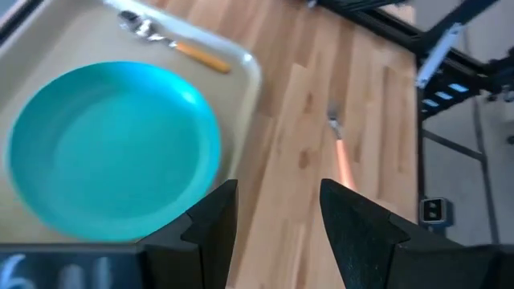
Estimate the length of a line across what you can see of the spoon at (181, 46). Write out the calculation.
Actual size ≈ 19.7 cm
Edge pixels: (118, 15), (229, 70)
Apparent size = √((229 − 118)² + (70 − 15)²) = 124 px
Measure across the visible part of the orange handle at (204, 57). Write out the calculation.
Actual size ≈ 10.2 cm
Edge pixels: (176, 44), (230, 70)
Apparent size = √((230 − 176)² + (70 − 44)²) = 60 px
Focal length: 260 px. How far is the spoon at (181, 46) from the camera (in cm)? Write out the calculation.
Distance = focal length × actual size ÷ apparent size = 260 × 19.7 ÷ 124 = 41.3 cm
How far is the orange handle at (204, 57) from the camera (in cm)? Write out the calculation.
Distance = focal length × actual size ÷ apparent size = 260 × 10.2 ÷ 60 = 44.2 cm
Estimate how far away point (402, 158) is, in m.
0.55
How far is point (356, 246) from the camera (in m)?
0.08
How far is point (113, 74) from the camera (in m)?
0.38
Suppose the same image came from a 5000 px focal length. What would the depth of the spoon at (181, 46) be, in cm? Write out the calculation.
Distance = focal length × actual size ÷ apparent size = 5000 × 19.7 ÷ 124 = 794.4 cm
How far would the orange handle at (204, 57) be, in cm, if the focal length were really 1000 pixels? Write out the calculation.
Distance = focal length × actual size ÷ apparent size = 1000 × 10.2 ÷ 60 = 170.0 cm
